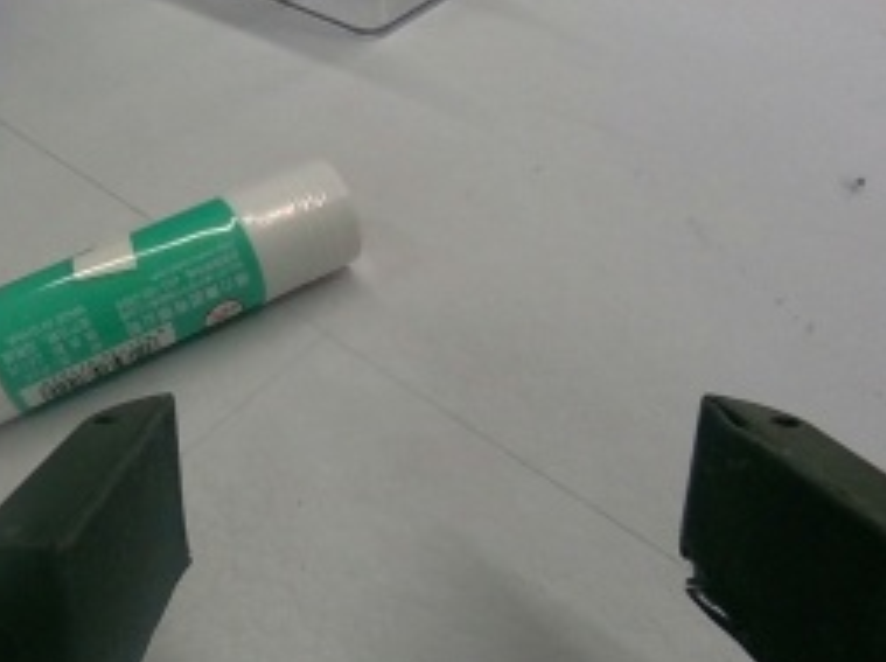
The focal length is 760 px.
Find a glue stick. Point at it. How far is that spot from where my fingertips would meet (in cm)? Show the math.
Where the fingertips would meet: at (426, 446), depth: about 11.2 cm
Glue stick: at (61, 327), depth: about 14.9 cm
Ahead = object depth - fingertip depth = 14.9 - 11.2 = 3.7 cm
Right of the fingertips: about -6.9 cm
Down from the fingertips: about -2.1 cm
Straight-line distance = sqrt(ahead^2 + right^2 + down^2) = sqrt(3.7^2 + (-6.9)^2 + (-2.1)^2) = 8.1 cm
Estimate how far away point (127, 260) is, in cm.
15.3
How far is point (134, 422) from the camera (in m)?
0.09
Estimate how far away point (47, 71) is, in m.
0.25
